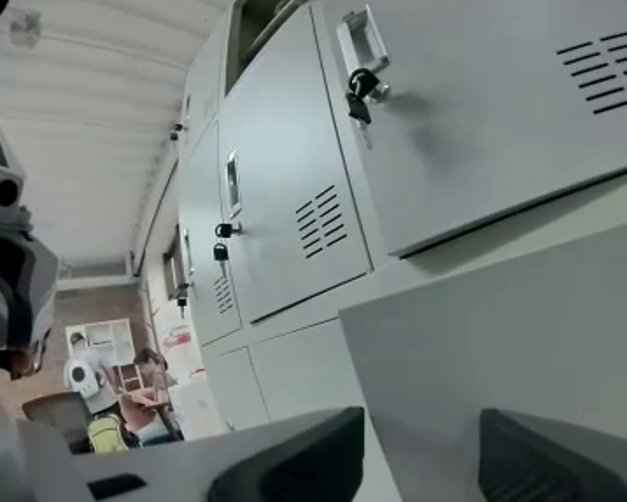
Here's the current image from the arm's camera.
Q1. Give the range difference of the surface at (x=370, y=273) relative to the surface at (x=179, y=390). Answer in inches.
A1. roughly -40.1 inches

